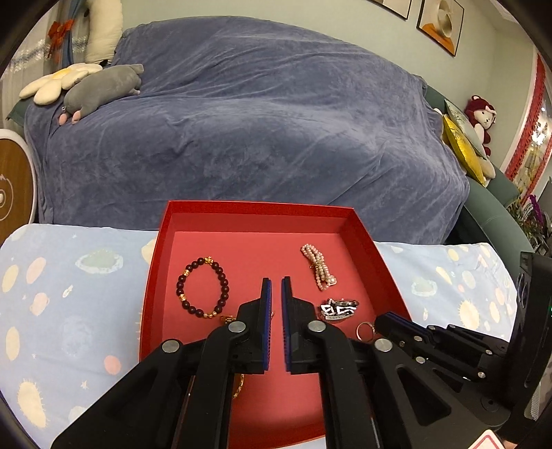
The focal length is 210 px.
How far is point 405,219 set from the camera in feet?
2.65

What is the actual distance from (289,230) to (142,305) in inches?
8.00

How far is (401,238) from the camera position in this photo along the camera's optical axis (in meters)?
0.84

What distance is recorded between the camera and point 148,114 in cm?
54.1

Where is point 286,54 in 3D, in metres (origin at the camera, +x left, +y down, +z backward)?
(-0.045, -0.868, -0.775)

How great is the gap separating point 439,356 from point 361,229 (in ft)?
0.62

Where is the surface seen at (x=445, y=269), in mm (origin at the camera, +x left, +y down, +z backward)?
(-315, 70, -306)

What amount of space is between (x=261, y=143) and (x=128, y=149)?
1.472 ft

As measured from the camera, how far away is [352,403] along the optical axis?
0.04 metres

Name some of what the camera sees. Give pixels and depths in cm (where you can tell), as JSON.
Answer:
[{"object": "red tray", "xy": [241, 210], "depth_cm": 25.0}, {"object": "dark bead bracelet", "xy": [179, 287]}, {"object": "blue-grey throw", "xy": [259, 121], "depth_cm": 61.6}, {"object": "silver ring", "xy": [365, 330]}]

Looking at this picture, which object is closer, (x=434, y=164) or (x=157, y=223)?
(x=157, y=223)

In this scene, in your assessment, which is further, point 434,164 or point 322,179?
point 434,164

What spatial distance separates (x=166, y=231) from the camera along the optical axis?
20.9 cm

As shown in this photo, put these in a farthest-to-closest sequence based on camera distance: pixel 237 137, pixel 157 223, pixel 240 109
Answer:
1. pixel 157 223
2. pixel 240 109
3. pixel 237 137

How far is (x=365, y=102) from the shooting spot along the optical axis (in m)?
0.91

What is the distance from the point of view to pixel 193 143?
582mm

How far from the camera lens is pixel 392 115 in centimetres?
92.8

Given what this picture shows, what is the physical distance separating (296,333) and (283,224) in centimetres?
20.6
